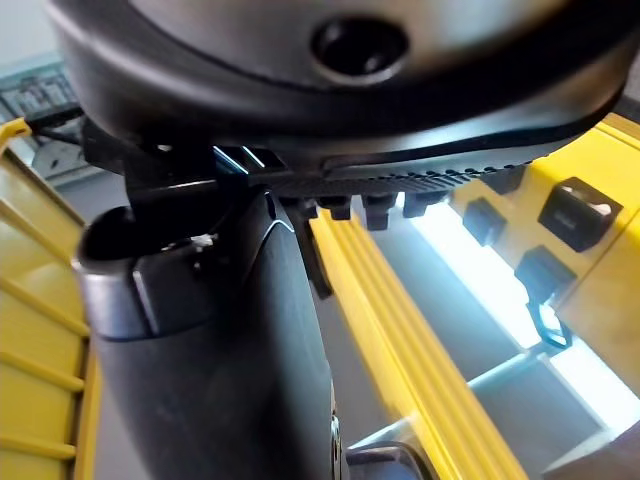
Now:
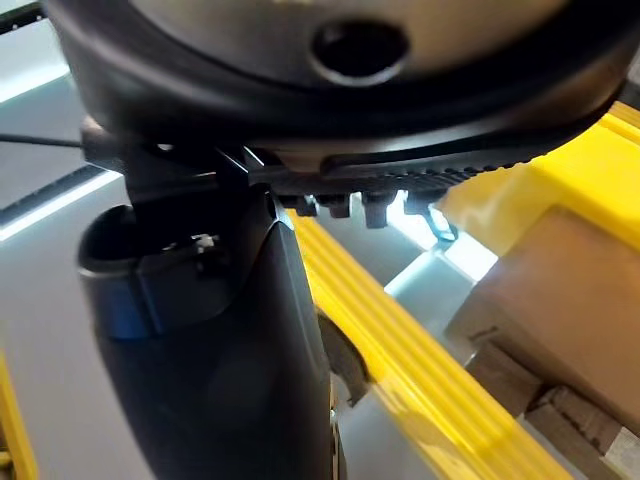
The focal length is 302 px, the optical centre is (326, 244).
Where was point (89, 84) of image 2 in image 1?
on the gripper
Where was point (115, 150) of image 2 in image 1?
on the gripper
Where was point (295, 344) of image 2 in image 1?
on the gripper
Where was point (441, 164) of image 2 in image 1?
on the gripper
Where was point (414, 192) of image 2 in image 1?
on the gripper
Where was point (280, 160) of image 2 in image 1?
on the gripper
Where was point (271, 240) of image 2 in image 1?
on the gripper
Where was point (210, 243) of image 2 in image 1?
on the gripper
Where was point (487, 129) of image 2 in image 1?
on the gripper
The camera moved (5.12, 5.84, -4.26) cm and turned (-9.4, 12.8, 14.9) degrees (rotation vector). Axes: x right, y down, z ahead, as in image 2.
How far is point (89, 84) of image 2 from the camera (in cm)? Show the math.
Same point in image 1: it moves with the camera, so can't triangulate
Depth ≈ 5.0 cm
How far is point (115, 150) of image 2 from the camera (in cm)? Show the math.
Same point in image 1: it moves with the camera, so can't triangulate
Depth ≈ 6.0 cm
